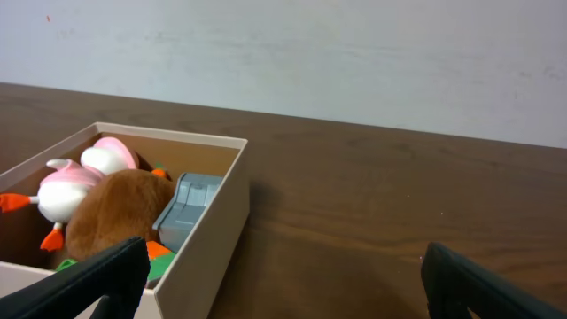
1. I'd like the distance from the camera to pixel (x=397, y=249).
Close to 31.7 centimetres.
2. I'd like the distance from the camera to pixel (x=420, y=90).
Close to 54.1 centimetres.
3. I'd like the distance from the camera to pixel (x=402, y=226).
Close to 34.9 centimetres.
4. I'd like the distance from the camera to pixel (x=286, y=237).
Close to 32.7 centimetres.
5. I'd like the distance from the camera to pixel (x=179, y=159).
Close to 32.9 centimetres.
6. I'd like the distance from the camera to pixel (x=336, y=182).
Close to 42.3 centimetres.
